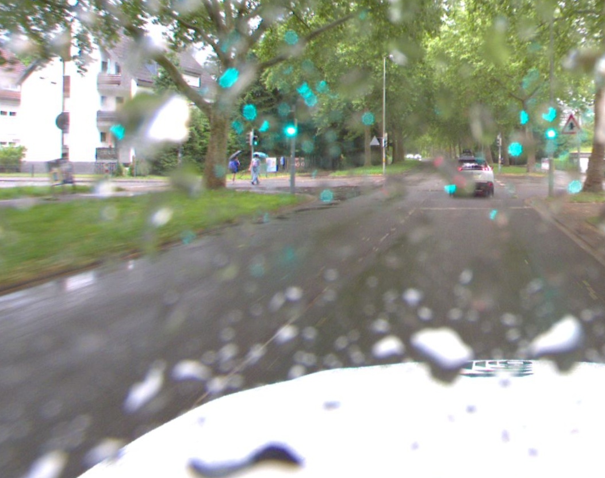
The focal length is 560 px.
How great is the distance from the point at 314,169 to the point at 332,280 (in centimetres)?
4855

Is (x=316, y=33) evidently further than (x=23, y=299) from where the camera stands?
Yes

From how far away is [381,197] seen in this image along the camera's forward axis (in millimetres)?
21352

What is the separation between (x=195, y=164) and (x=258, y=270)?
41425 mm

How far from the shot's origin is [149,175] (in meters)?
47.2

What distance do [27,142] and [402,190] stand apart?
37.0 metres

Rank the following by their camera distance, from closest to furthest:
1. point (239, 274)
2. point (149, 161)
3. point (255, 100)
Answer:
point (239, 274) < point (149, 161) < point (255, 100)

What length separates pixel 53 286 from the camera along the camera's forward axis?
8.98 m

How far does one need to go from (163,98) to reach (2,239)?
36.3 metres

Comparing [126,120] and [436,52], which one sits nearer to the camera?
[436,52]

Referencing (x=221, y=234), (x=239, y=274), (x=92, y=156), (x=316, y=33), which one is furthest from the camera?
(x=92, y=156)

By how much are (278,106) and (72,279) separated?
50.6m

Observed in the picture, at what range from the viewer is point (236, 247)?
10660mm

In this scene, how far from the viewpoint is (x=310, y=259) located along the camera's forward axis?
8.89 meters

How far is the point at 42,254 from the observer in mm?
9626

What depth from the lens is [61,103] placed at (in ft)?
167

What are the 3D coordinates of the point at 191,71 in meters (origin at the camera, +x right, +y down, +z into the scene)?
(-9.49, -15.18, 54.65)

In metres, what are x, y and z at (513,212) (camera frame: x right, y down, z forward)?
(5.65, -0.58, 14.36)

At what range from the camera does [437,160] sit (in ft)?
67.5

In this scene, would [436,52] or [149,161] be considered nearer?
[436,52]

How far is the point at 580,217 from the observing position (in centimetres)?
1201

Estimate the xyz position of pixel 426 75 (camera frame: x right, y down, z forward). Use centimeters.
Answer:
(1187, -1562, 5279)

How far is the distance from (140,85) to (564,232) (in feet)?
142
